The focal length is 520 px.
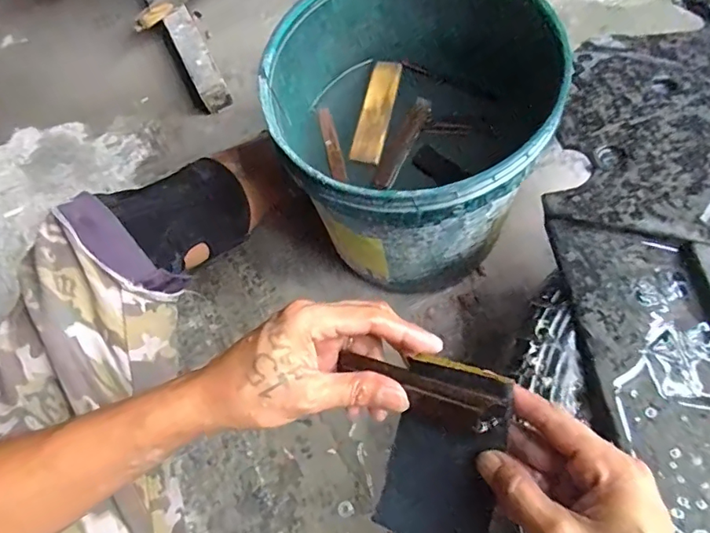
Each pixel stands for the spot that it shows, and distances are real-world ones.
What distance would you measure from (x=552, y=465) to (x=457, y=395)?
0.064 m

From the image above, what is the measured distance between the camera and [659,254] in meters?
0.493

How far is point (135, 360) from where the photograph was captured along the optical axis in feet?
1.544

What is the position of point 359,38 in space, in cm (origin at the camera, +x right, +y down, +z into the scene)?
(0.5, -28.3, 63.9)

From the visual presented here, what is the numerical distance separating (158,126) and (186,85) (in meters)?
0.102

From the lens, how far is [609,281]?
493 millimetres

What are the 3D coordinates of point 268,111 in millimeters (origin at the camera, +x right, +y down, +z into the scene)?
(-86, -154, 512)

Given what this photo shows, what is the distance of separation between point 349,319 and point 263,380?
0.065 m

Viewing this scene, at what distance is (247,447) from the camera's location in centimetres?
70.5

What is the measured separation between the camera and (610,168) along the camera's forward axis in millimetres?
525

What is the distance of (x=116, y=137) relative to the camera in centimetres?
94.5

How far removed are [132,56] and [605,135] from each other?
3.120 feet

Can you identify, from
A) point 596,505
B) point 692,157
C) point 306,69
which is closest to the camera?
point 596,505

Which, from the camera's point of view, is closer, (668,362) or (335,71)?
(668,362)

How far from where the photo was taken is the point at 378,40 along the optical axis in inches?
25.59

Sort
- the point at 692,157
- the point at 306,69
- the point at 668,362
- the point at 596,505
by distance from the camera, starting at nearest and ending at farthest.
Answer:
the point at 596,505 < the point at 668,362 < the point at 692,157 < the point at 306,69

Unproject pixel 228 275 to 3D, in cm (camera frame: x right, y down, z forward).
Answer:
(-20.1, 1.4, 81.7)

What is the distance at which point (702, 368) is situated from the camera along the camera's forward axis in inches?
17.70

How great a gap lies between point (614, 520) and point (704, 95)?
50.3 centimetres

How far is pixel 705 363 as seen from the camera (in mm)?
451

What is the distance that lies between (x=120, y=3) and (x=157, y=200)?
807mm

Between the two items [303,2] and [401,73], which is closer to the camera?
[303,2]

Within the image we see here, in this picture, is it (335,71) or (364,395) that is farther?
(335,71)
